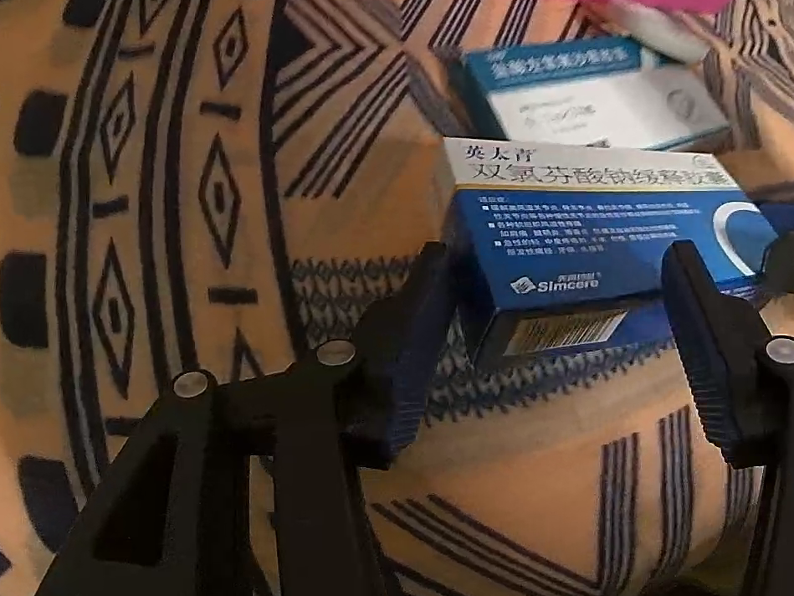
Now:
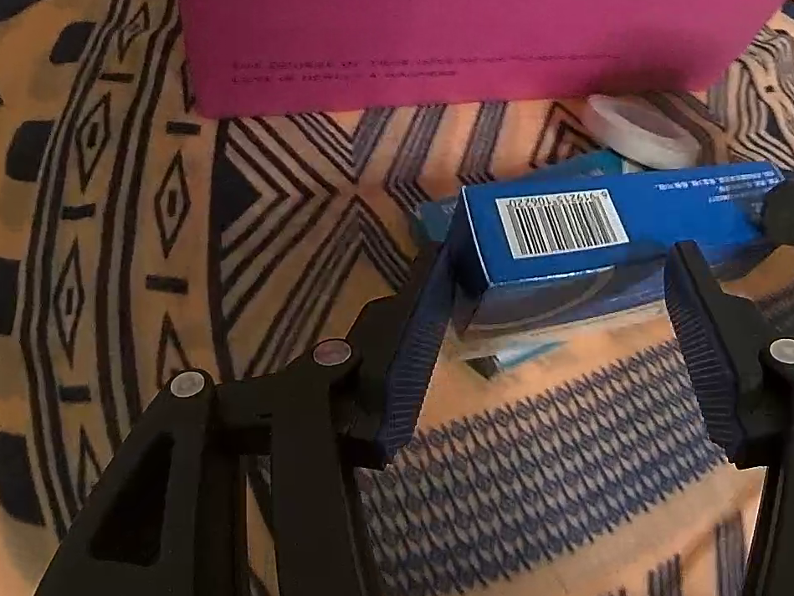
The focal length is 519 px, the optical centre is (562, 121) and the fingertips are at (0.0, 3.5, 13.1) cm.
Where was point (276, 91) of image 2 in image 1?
out of view
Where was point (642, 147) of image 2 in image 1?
[657, 34]
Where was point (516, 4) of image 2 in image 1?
out of view
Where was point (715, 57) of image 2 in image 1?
out of view
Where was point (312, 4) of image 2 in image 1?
out of view
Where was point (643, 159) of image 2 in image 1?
[658, 46]
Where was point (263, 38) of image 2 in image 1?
out of view
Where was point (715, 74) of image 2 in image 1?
out of view
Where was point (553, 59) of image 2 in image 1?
out of view
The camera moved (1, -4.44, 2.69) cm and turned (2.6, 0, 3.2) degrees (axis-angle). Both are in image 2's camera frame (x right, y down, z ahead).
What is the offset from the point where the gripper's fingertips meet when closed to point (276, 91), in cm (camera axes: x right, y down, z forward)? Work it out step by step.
Match in image 1: out of view, so can't triangulate
Depth ≈ 18.4 cm
Right of the camera ≈ -11.4 cm
Down from the camera ≈ -1.2 cm
From the fingertips = (right, down, depth) - fingertips = (-11.4, -1.2, 18.4) - (0.0, 3.5, 13.1) = (-11.4, -4.7, 5.3) cm
Between the fingers? no
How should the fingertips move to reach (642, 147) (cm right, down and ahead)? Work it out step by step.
Match in image 1: (657, 34)
Lens distortion: small
With the camera's turn undone = (657, 34) rotated by (-2.6, 0, -3.2) degrees = (652, 53)
Shift in y = 53 - 147 = -94 px
Pixels from centre = 53 - 121 = -68 px
Depth = (focal length × move down - pixels from centre × move ahead) / shift = (519 × (-4.44) - (-68) × 2.69) / (-94) = (-2304.36 - (-182.92)) / (-94) = -2121.44 / (-94) = 22.6 cm
Right of the camera = (x - centre x) × depth / focal length = (642 - 562) × 22.6 / 519 = 3.5 cm
Down from the camera = (y - centre y) × depth / focal length = (147 - 121) × 22.6 / 519 = 1.1 cm
From the fingertips = (right, down, depth) - fingertips = (3.5, 1.1, 22.6) - (0.0, 3.5, 13.1) = (3.5, -2.4, 9.5) cm
Between the fingers? no
